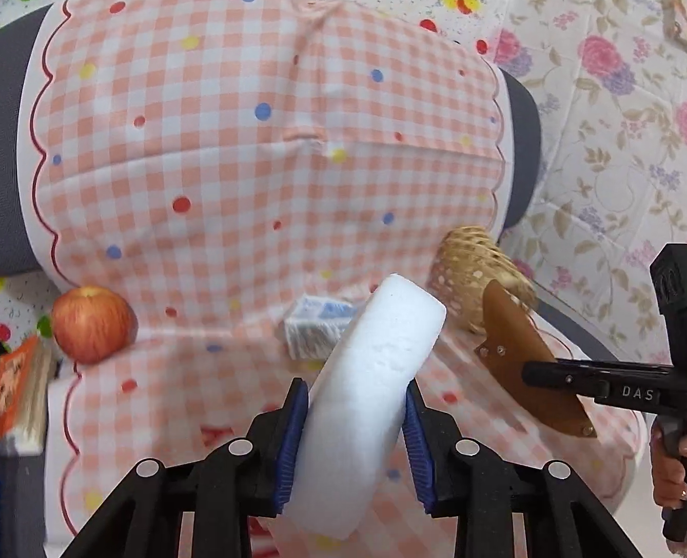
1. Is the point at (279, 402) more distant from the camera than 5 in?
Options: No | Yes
Yes
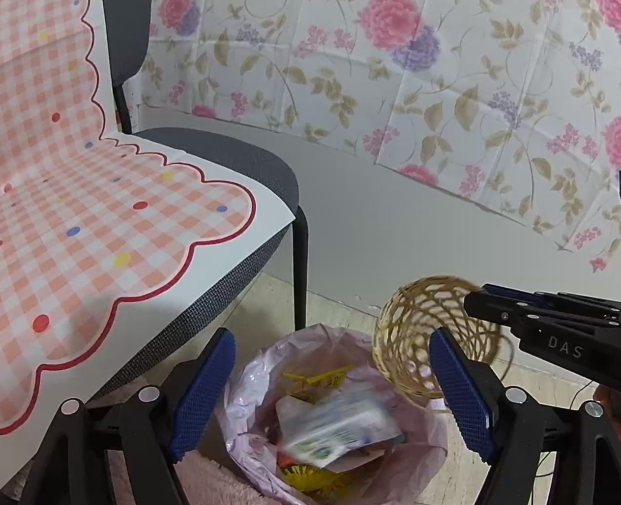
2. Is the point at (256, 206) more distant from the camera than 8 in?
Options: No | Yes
Yes
